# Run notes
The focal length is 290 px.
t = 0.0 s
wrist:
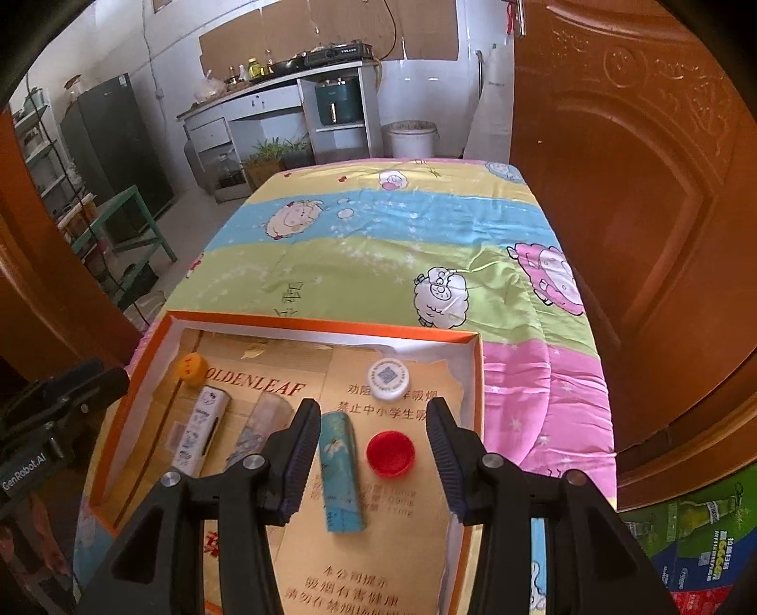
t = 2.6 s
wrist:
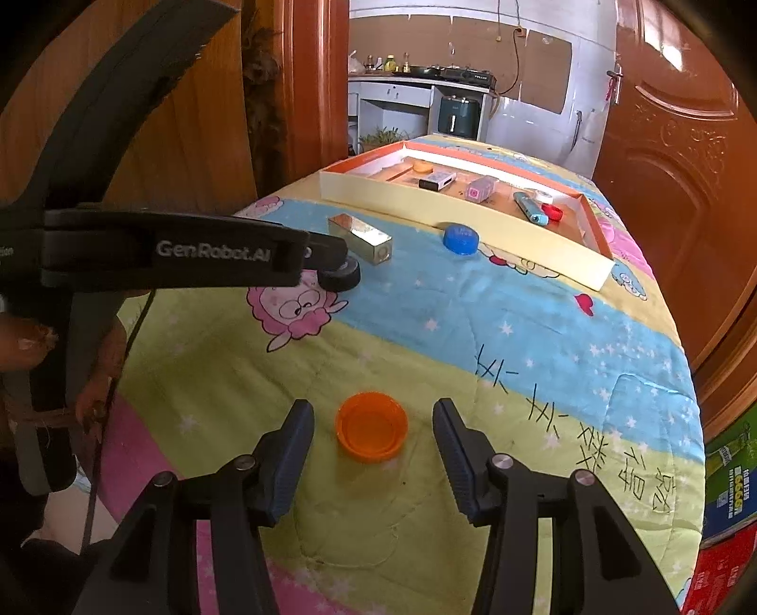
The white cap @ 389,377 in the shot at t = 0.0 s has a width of 29 mm.
